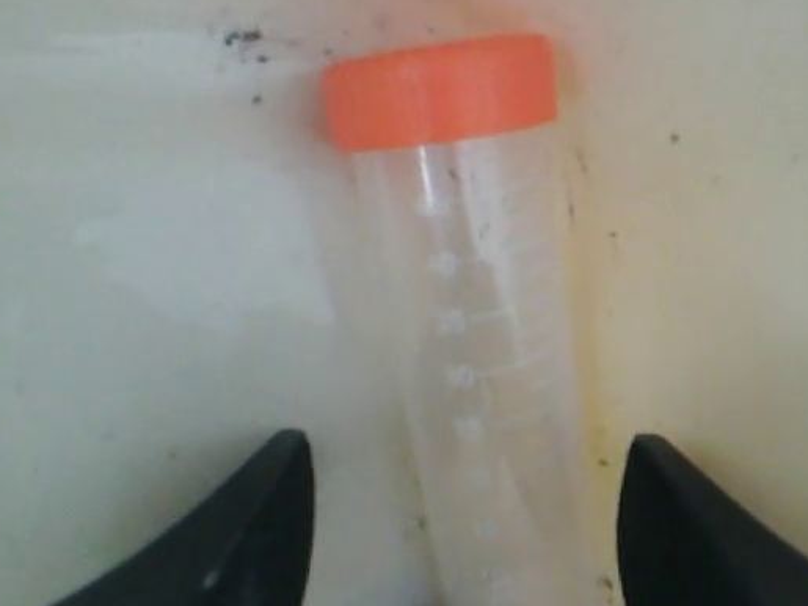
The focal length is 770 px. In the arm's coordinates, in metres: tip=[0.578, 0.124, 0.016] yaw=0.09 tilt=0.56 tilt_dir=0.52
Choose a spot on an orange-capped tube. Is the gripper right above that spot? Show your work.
Orange-capped tube: pixel (443, 124)
Spot straight below the gripper: (443, 470)
Gap right in the image ≈ -0.009 m
Gap up in the image ≈ 0.055 m
Image right, in the arm's axes = (cos(yaw), sin(yaw)) = (cos(0.09), sin(0.09)) = (0.996, 0.090)
Image up, in the arm's axes = (-sin(yaw), cos(yaw)) = (-0.090, 0.996)
Move = gap right × image right + gap up × image up = -0.009 × (0.996, 0.090) + 0.055 × (-0.090, 0.996) = (-0.014, 0.054) m
Goal = tip + move = (0.578, 0.124) + (-0.014, 0.054) = (0.564, 0.178) m
Length of the move = √((-0.014)² + 0.054²) = 0.056 m
Lined up (within 0.02 m)? 0.056 ≥ 0.02, so no
